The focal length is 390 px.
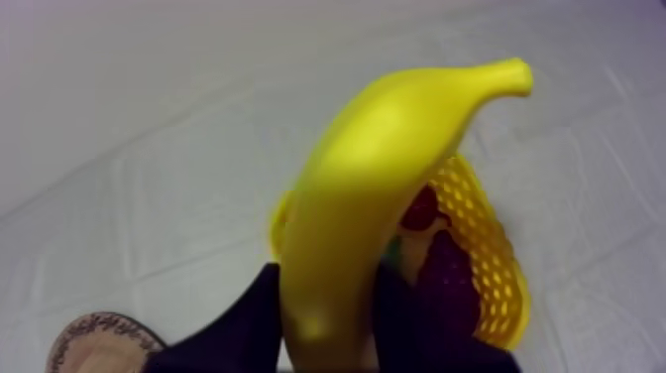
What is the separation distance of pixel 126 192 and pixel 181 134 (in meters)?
0.12

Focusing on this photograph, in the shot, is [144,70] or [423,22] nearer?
[144,70]

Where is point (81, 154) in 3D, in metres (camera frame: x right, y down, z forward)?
(-0.399, -0.051, 0.487)

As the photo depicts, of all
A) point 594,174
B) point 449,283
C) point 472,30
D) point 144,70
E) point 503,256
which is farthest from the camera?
point 472,30

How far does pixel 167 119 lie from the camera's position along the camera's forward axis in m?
0.50

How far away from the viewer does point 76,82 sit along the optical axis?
1.242 feet

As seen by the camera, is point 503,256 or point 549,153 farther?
point 549,153

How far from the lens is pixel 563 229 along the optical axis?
1.215 feet

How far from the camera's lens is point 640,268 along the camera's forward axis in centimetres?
33.8

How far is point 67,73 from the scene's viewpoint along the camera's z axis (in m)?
0.36

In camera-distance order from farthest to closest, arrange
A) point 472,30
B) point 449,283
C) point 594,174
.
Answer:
point 472,30, point 594,174, point 449,283

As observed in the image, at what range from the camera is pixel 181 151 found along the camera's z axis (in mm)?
477

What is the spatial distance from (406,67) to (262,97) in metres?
0.19

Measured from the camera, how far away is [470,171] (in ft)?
1.01

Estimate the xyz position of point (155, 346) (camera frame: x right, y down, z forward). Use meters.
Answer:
(-0.224, 0.188, 0.390)

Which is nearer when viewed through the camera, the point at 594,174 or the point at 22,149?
the point at 594,174

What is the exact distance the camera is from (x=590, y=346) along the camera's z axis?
0.33 m

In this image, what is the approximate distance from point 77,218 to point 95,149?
0.11m

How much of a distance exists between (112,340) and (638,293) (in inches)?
25.23

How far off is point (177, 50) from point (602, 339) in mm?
584

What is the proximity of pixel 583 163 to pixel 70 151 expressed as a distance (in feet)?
2.28

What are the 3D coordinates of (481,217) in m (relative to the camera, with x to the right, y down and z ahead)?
(0.117, 0.025, 0.315)

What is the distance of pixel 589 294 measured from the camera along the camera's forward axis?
1.126 ft
